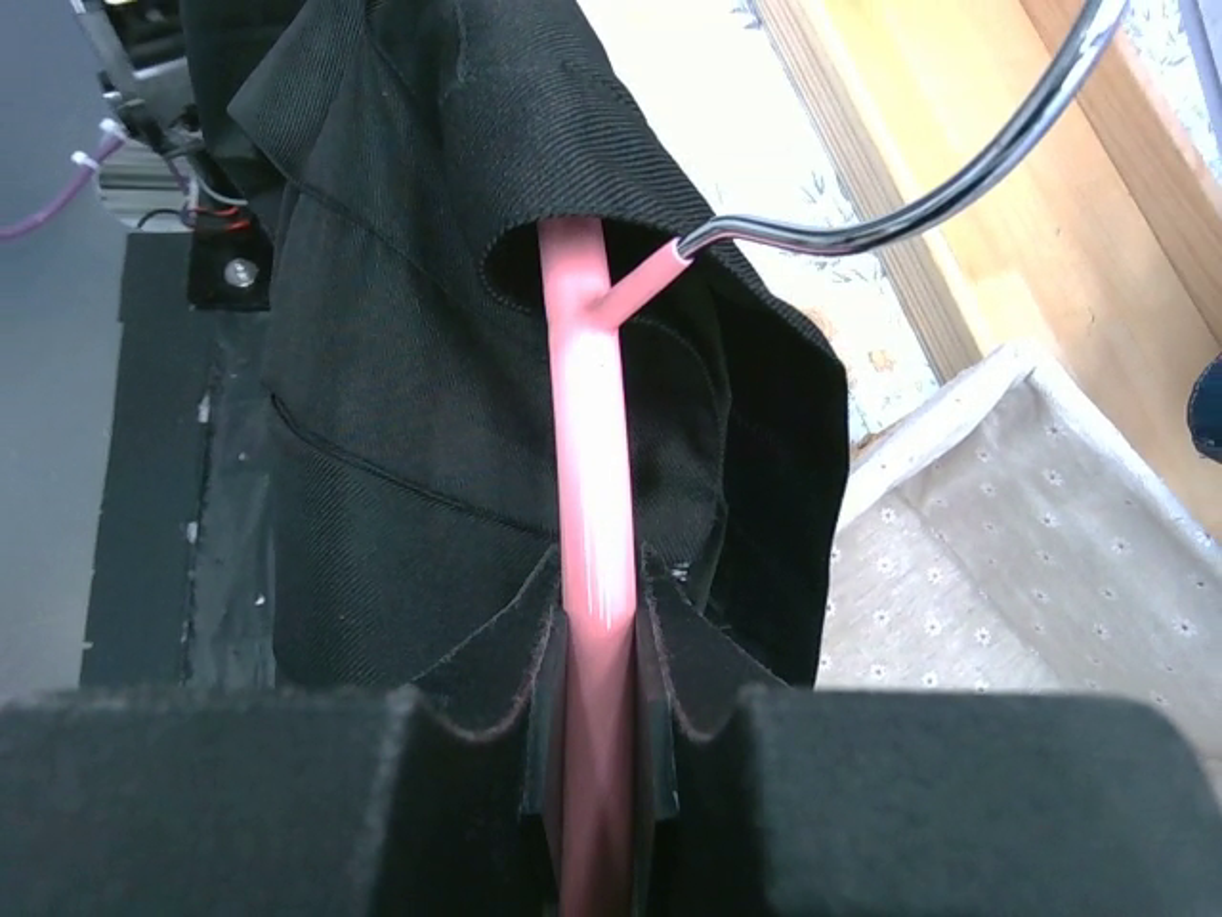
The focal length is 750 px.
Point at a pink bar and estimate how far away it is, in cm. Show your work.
Position in the image: (587, 373)
Edge pixels: (563, 568), (635, 566)
Span in the image = √((635 - 563)² + (568 - 566)²) = 72 px
Actual span ≈ 1.1 cm
Distance = focal length × actual span / span in the image = 750 × 1.1 / 72 = 11.5 cm
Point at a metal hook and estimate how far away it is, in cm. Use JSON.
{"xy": [1089, 39], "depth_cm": 8.2}
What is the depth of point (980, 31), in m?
0.604
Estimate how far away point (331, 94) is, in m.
0.189
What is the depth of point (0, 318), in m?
0.472
